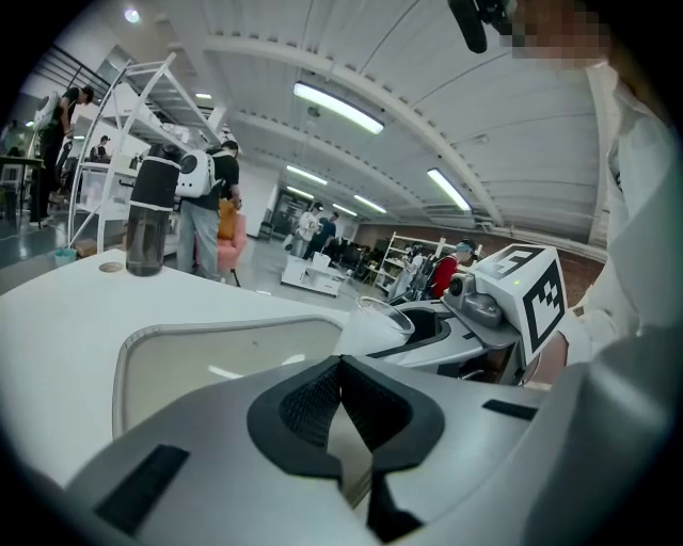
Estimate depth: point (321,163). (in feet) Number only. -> 12.8
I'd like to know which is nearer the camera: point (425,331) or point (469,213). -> point (425,331)
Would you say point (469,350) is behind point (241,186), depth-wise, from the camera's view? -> No.
